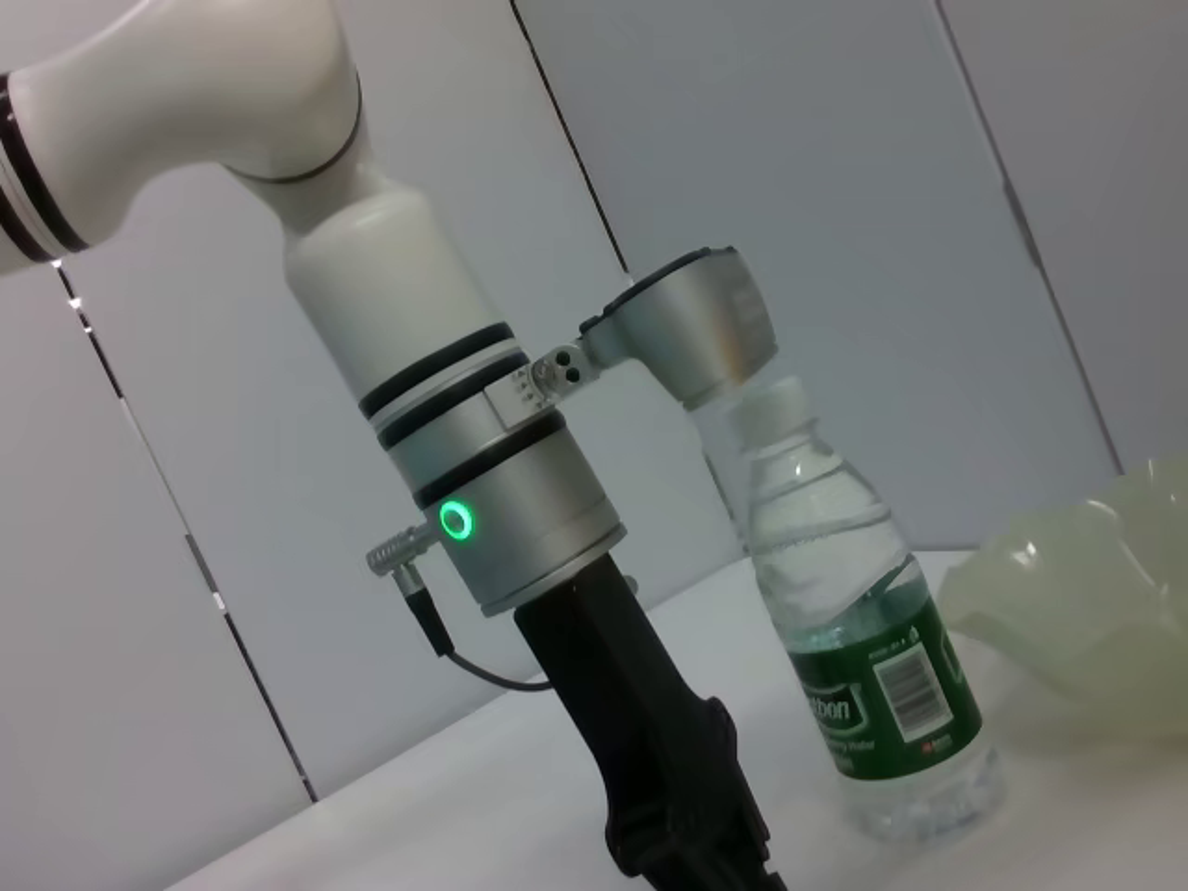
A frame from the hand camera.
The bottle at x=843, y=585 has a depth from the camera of 41 cm.
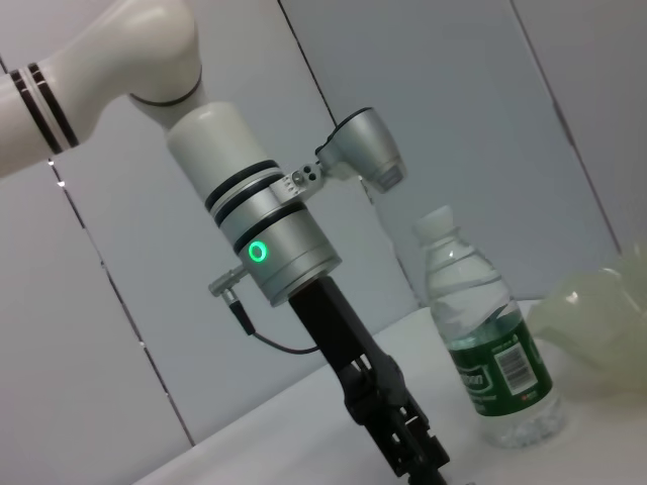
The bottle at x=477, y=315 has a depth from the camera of 42 cm.
